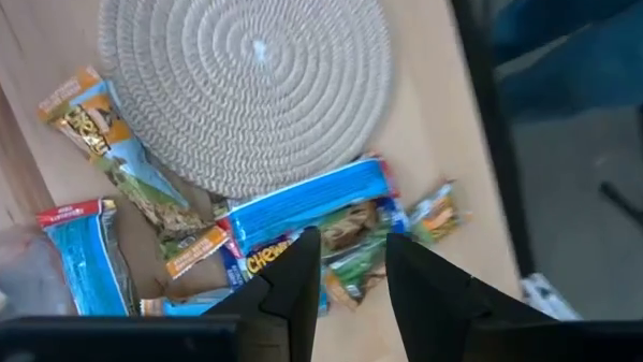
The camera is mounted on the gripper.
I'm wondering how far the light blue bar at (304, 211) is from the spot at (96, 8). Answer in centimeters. I'd say 18.3 cm.
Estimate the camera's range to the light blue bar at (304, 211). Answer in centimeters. It's roughly 23.4 cm from the lens.
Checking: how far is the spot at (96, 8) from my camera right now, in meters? Somewhere near 0.220 m.
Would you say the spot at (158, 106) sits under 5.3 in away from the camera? No.
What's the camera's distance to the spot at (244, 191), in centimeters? The spot at (244, 191) sits about 23.9 cm away.
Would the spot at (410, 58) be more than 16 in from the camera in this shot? No.
